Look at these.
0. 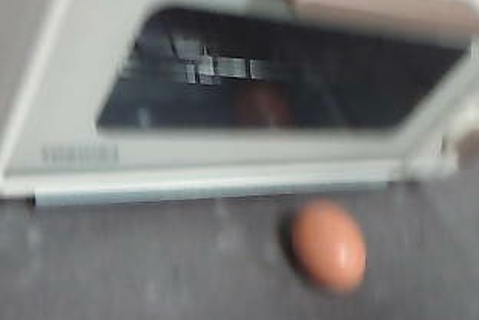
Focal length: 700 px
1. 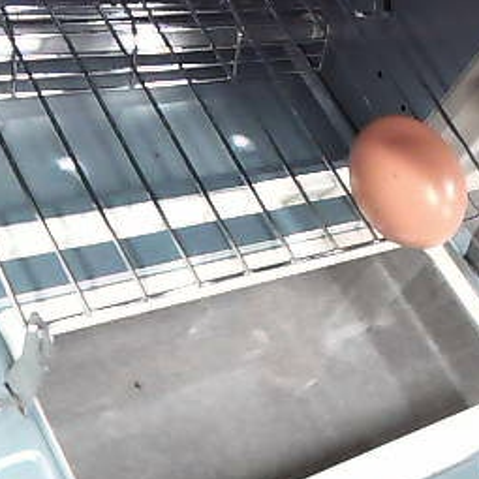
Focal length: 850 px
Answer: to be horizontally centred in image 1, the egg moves left.
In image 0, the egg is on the right.
